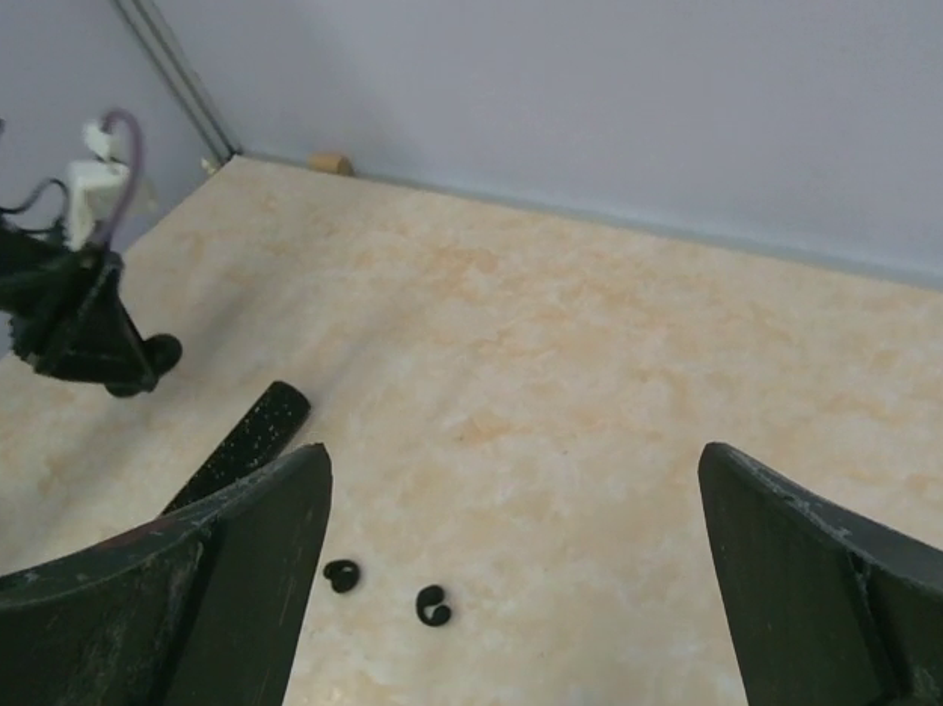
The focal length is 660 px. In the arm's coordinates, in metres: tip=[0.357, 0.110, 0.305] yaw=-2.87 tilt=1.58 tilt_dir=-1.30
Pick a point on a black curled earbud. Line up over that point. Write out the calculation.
Black curled earbud: at (432, 617)
Going straight down, the gripper lands: below the picture
Error right in the picture ≈ -0.117 m
Error up in the picture ≈ 0.073 m
Picture right, in the arm's axes = (cos(yaw), sin(yaw)) = (cos(-2.87), sin(-2.87)) = (-0.963, -0.268)
Picture up, in the arm's axes = (-sin(yaw), cos(yaw)) = (0.268, -0.963)
Move = error right × picture right + error up × picture up = -0.117 × (-0.963, -0.268) + 0.073 × (0.268, -0.963) = (0.132, -0.039) m
Goal = tip + move = (0.357, 0.110) + (0.132, -0.039) = (0.489, 0.071) m
Length of the move = √(0.132² + (-0.039)²) = 0.138 m
Lined up before the move (within 0.02 m)? 0.138 ≥ 0.02, so no
